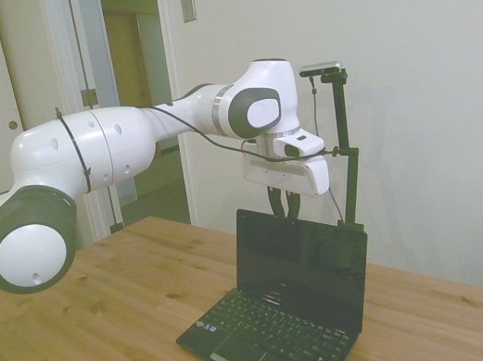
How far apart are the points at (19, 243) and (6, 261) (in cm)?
2.1
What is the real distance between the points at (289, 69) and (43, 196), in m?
0.455
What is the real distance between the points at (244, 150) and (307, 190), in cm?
16.6
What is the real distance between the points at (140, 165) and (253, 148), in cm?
32.0
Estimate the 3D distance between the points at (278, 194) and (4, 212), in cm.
52.7
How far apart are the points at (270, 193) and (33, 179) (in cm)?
48.1
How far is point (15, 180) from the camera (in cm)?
45.5
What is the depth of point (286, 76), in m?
0.642
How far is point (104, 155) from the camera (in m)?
0.470
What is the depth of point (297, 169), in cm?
68.8
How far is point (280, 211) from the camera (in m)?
0.785
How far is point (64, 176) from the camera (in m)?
0.451
